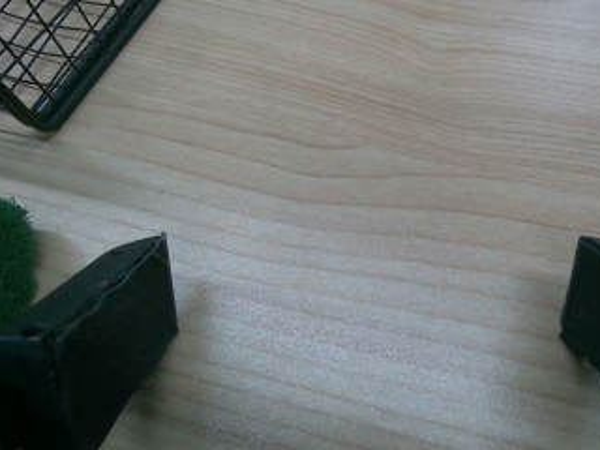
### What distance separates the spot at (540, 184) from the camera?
10.9 centimeters

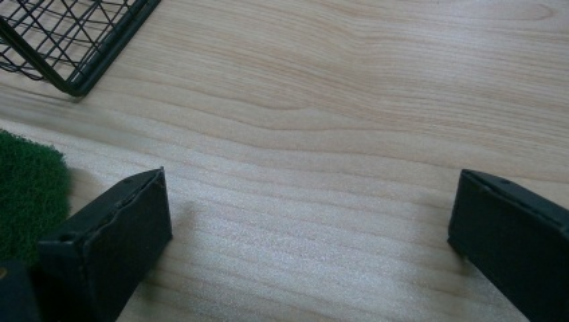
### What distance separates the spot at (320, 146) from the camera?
11.2 centimeters

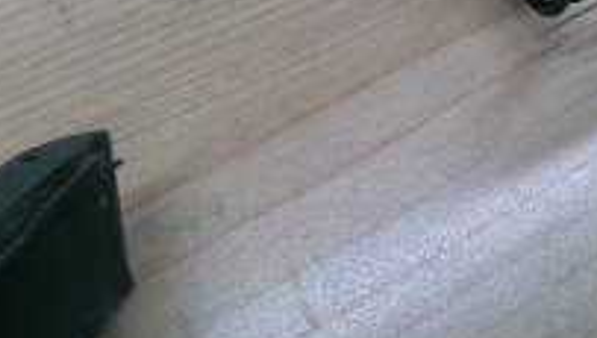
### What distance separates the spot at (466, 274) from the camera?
9.9 centimeters

